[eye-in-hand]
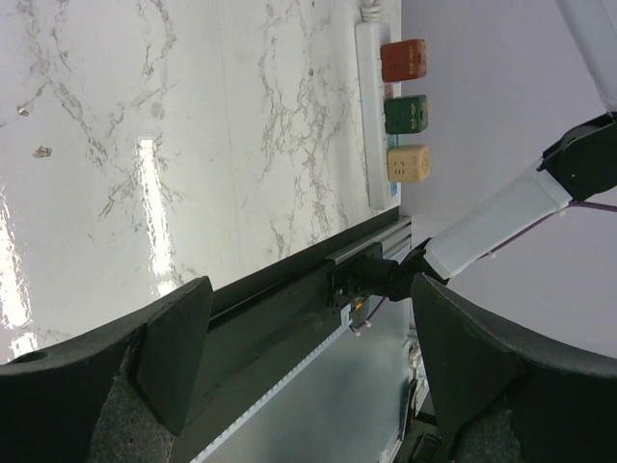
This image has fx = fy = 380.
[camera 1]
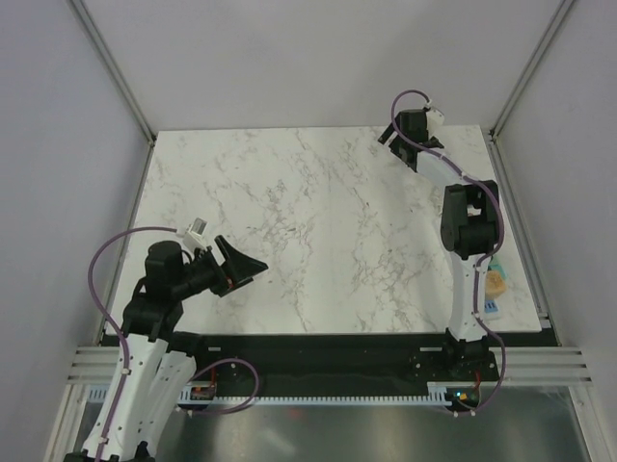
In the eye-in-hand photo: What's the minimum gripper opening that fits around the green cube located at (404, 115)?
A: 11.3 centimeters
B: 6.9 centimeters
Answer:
B
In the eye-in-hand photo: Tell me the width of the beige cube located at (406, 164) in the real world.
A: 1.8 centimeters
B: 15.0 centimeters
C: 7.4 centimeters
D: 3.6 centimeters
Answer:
C
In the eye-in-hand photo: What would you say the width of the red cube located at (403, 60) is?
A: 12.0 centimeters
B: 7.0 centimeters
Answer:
B
